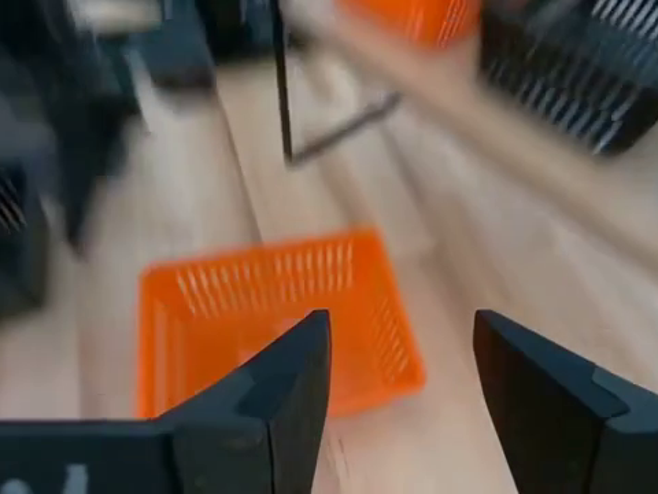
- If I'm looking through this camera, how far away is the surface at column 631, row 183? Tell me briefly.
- It's 7.9 in away.
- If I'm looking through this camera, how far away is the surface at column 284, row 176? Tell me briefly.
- It's 16.1 in away.
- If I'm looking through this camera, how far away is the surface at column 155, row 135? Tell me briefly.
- It's 17.3 in away.
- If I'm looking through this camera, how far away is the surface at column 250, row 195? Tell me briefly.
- It's 15.6 in away.
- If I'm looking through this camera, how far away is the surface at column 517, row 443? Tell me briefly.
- It's 3.1 in away.
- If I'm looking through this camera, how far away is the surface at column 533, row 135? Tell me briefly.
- It's 8.6 in away.
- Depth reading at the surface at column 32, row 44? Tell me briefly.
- Close to 8.0 in.
